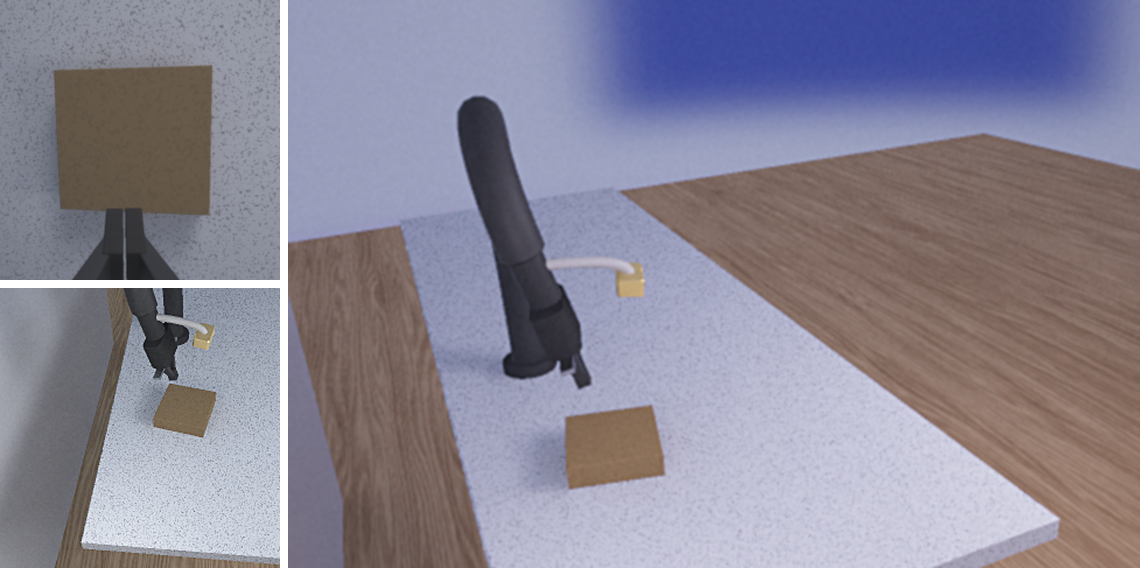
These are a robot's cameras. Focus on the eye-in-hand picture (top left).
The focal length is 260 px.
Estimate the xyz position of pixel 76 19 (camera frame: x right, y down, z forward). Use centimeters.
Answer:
(-6.1, -11.6, 23.7)

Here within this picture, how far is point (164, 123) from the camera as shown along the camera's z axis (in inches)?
8.46

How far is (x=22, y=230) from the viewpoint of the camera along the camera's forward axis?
28.1 cm

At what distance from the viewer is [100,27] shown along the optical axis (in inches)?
9.31

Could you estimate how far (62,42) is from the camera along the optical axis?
241 millimetres

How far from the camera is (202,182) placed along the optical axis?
221 millimetres

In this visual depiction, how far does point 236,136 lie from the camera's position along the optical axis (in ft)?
0.81

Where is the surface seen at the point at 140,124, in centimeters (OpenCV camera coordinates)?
(0.0, -1.3, 21.7)

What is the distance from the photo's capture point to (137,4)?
23.0 cm

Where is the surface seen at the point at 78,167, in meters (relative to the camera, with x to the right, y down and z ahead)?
(-0.055, 0.024, 0.228)

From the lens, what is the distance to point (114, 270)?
0.12 m

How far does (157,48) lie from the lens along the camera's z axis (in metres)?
0.24
